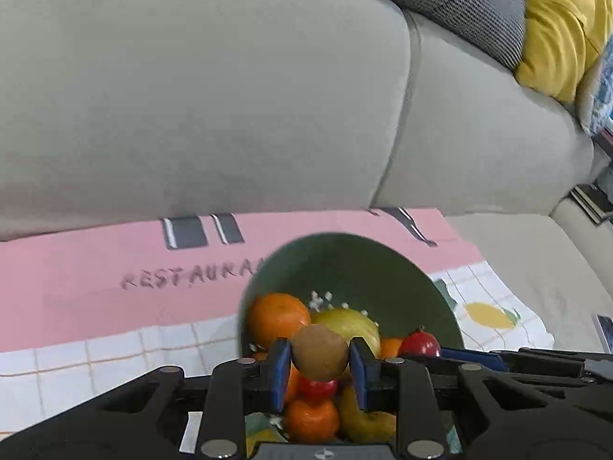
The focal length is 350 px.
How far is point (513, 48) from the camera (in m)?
0.475
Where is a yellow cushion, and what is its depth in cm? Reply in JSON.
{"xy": [556, 51], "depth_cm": 49.1}
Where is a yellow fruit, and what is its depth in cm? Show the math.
Pixel: (349, 323)
Opposite edges: (326, 310), (380, 345)
Size in the image = √((380 − 326)² + (345 − 310)²) = 64 px
Actual size ≈ 5.1 cm
Distance from the camera = focal length × actual size / size in the image = 350 × 5.1 / 64 = 27.9 cm
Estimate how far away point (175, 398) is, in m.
0.084
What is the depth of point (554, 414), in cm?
6.2
